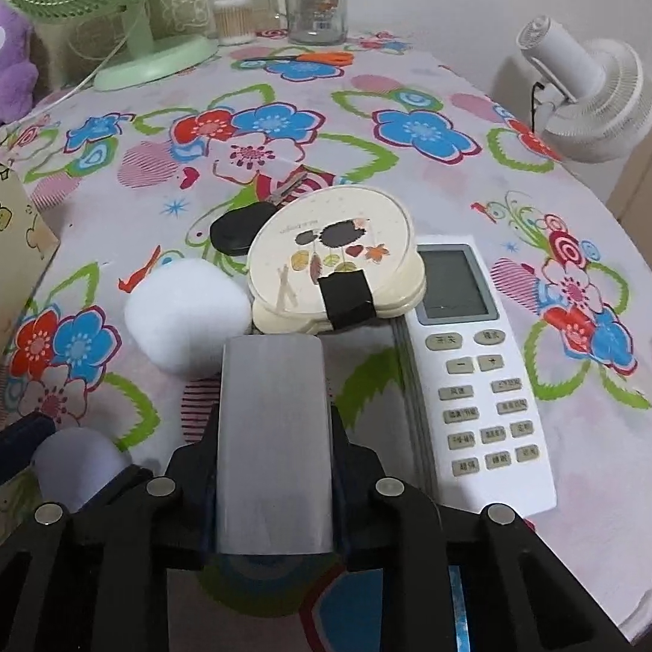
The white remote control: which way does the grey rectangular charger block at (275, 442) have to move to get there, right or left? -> right
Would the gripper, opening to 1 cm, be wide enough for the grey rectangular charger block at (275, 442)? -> no
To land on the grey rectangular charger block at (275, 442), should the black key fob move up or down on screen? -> down
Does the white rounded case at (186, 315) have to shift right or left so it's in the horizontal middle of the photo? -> right
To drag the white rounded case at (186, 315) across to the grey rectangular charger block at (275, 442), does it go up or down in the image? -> down
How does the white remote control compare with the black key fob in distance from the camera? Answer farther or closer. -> closer
